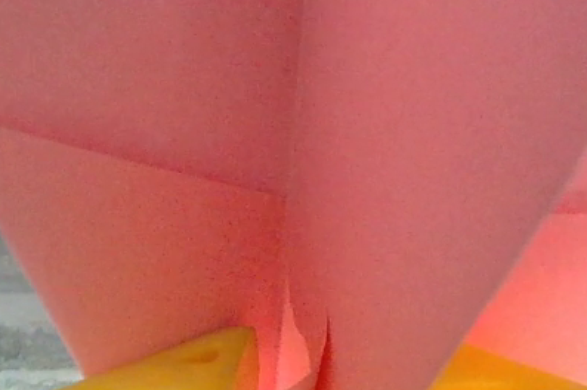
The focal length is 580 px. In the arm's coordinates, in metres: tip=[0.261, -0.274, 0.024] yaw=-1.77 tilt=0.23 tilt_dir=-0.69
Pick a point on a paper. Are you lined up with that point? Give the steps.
Paper: pixel (308, 40)
Where the gripper would land: (312, 356)
Gap right in the picture ≈ -0.001 m
Gap up in the picture ≈ 0.050 m
Picture right, in the arm's axes = (cos(yaw), sin(yaw)) = (cos(-1.77), sin(-1.77)) = (-0.198, -0.980)
Picture up, in the arm's axes = (-sin(yaw), cos(yaw)) = (0.980, -0.198)
Move = gap right * picture right + gap up * picture up = -0.001 * (-0.198, -0.980) + 0.050 * (0.980, -0.198) = (0.049, -0.009) m
Target = tip + move = (0.261, -0.274) + (0.049, -0.009) = (0.310, -0.283) m
Length of the move = sqrt(0.049^2 + (-0.009)^2) = 0.050 m
Lined up (within 0.02 m)? 0.050 >= 0.02, so no
